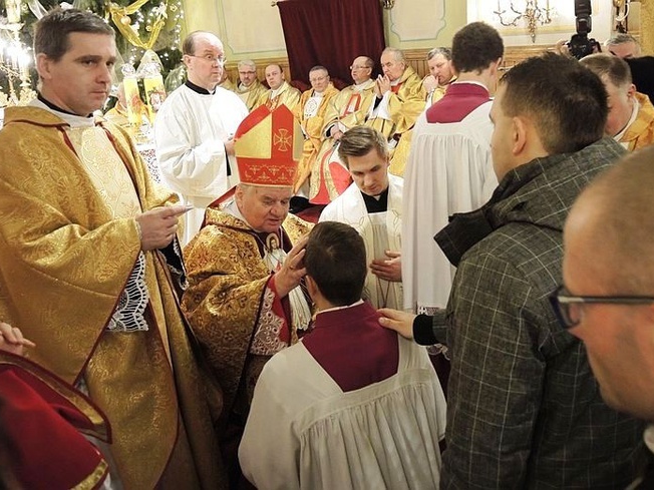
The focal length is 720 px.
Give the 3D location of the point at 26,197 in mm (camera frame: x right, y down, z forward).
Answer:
(-939, -147, 2285)

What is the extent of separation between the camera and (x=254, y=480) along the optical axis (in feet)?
7.15

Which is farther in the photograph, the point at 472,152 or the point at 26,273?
the point at 472,152

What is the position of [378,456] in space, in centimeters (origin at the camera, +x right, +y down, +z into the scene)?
(15, 62, 213)

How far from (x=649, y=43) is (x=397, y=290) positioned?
10.1ft

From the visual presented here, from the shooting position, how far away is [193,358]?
108 inches

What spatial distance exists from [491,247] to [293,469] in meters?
1.01

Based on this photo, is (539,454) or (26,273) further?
(26,273)

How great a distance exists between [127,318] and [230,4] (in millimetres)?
8756

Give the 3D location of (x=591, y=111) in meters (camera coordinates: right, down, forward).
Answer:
(0.54, -0.27, 1.47)

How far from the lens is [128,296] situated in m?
2.42

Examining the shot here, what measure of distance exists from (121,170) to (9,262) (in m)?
0.54

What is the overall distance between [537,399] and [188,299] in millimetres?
1755

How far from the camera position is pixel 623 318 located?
0.82m

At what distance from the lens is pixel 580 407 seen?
1.45 metres

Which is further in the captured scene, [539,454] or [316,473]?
[316,473]

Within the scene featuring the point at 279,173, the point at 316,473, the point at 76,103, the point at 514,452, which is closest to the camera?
the point at 514,452

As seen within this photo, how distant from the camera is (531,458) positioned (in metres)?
1.52

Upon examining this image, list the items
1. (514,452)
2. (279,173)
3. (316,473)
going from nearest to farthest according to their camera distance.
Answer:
(514,452) → (316,473) → (279,173)

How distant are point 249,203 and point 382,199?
2.49ft

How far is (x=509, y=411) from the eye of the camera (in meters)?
1.41

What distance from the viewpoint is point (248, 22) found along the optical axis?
1028 centimetres

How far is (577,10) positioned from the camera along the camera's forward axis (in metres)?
4.62
